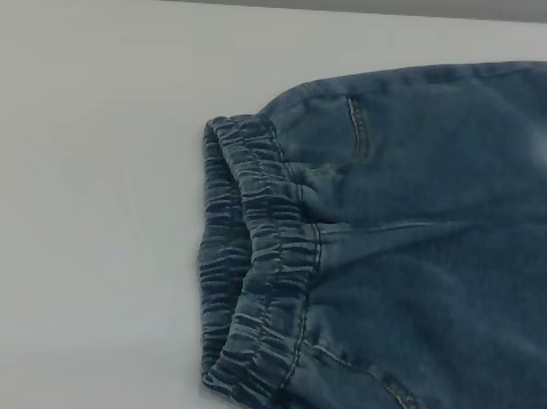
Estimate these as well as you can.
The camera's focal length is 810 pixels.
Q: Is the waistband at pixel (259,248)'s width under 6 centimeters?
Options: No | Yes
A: No
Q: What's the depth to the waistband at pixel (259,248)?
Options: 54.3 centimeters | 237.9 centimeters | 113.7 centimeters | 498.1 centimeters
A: 54.3 centimeters
